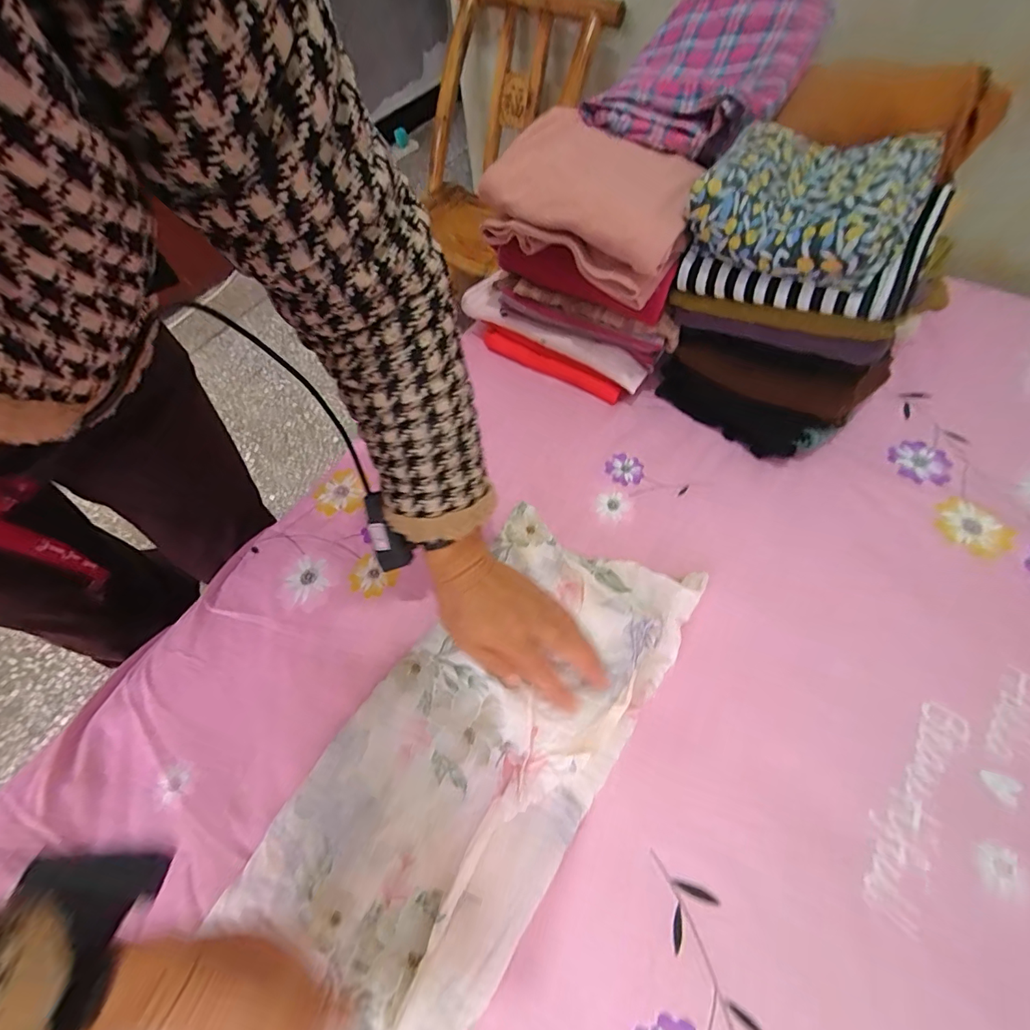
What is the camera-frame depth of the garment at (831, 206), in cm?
42.5
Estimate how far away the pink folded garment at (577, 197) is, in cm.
50.3
